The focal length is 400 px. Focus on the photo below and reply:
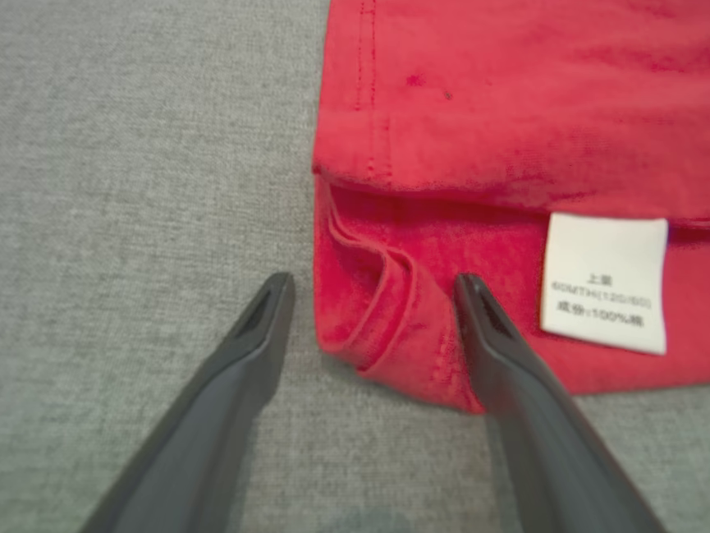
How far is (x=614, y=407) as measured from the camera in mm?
87

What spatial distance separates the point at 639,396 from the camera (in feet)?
0.293

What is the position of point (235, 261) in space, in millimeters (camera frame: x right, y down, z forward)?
(-28, -1, 94)

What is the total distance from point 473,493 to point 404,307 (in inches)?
1.52

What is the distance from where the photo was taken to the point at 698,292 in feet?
0.320

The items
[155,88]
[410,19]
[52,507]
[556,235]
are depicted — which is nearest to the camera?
[52,507]

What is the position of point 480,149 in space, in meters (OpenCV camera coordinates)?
(0.030, -0.028, 0.095)

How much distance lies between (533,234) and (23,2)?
7.58 inches

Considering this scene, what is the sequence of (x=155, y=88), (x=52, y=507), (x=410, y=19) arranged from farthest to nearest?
1. (x=410, y=19)
2. (x=155, y=88)
3. (x=52, y=507)

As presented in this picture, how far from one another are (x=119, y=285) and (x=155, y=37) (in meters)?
0.095

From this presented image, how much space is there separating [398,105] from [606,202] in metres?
0.066

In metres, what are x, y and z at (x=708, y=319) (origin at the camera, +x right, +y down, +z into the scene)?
(0.088, 0.013, 0.095)

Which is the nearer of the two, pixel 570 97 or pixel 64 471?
pixel 64 471

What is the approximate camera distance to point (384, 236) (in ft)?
0.332

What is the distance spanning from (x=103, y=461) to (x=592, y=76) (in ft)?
0.589

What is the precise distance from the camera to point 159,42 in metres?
0.132

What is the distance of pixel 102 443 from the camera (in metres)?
0.074

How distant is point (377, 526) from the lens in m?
0.073

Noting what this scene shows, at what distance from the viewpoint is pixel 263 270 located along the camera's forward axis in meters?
0.094

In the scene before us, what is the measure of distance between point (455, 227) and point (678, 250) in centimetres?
6.0

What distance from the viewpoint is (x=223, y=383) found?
0.071 m

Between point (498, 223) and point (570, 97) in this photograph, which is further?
point (570, 97)

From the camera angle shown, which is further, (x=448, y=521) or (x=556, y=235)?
(x=556, y=235)
